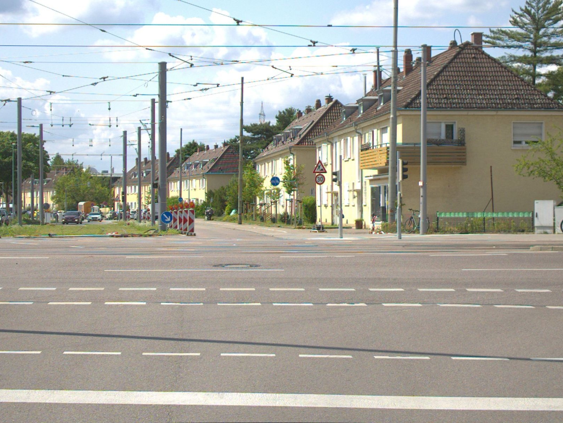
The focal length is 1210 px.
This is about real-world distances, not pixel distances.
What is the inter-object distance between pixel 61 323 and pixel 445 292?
605cm

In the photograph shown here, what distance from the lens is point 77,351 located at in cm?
1117

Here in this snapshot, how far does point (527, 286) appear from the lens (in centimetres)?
1803

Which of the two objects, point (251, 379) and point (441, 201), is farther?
point (441, 201)

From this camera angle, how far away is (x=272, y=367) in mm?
10510

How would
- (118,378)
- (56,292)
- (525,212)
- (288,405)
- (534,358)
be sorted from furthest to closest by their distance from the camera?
(525,212)
(56,292)
(534,358)
(118,378)
(288,405)

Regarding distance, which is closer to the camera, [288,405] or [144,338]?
[288,405]

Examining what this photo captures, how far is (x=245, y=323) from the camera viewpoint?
1343cm

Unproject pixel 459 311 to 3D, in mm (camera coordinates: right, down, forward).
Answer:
(2176, 1220, 14824)

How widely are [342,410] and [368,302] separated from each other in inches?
279

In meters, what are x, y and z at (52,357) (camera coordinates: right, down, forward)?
(-2.05, 1.30, 10.77)

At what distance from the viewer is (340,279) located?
18.7m

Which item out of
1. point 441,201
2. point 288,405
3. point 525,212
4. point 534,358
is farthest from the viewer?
point 441,201

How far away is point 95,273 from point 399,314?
678 cm

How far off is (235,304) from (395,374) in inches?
207

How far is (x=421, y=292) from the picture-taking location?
55.9ft

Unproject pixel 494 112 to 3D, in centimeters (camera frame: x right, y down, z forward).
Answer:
(1120, -513, 6343)

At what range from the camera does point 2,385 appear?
9249 mm

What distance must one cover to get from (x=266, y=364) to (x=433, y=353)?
6.09 ft

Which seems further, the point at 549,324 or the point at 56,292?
the point at 56,292

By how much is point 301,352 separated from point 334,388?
1.83 meters

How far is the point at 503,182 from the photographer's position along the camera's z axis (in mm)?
63550

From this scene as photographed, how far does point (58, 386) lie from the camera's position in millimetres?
9210
